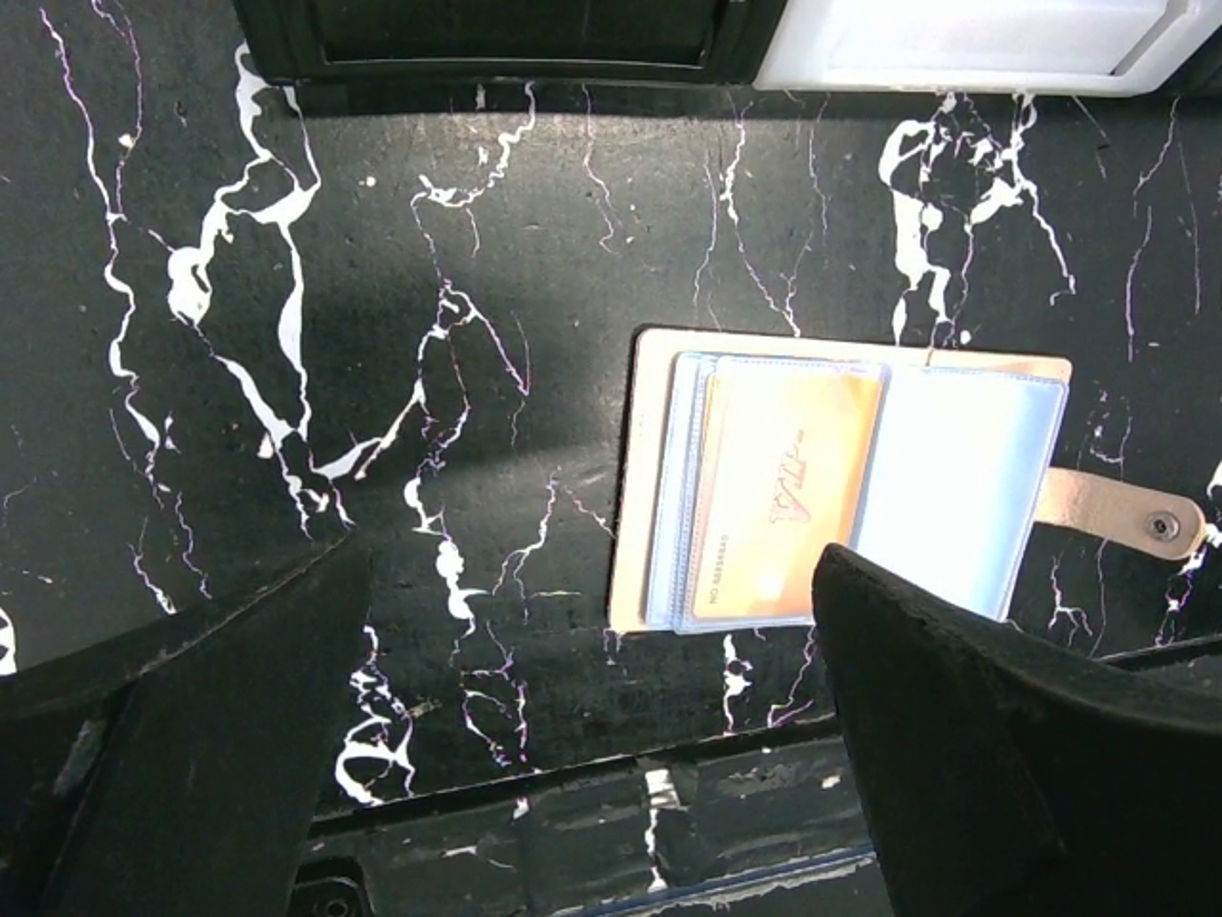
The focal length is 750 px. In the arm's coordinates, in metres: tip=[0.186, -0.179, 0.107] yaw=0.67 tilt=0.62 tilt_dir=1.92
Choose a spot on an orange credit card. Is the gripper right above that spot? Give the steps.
Orange credit card: at (787, 430)
Where the gripper would land: (531, 441)
Gap right in the picture: about 0.082 m
Gap up in the picture: about 0.002 m
Picture right, in the arm's axes = (cos(yaw), sin(yaw)) = (cos(0.67), sin(0.67)) = (0.784, 0.621)
Picture up, in the arm's axes = (-sin(yaw), cos(yaw)) = (-0.621, 0.784)
Move = gap right * picture right + gap up * picture up = 0.082 * (0.784, 0.621) + 0.002 * (-0.621, 0.784) = (0.063, 0.052) m
Goal = tip + move = (0.186, -0.179) + (0.063, 0.052) = (0.249, -0.127) m
Length of the move = sqrt(0.063^2 + 0.052^2) = 0.082 m
Lined up (within 0.02 m)? 0.082 >= 0.02, so no
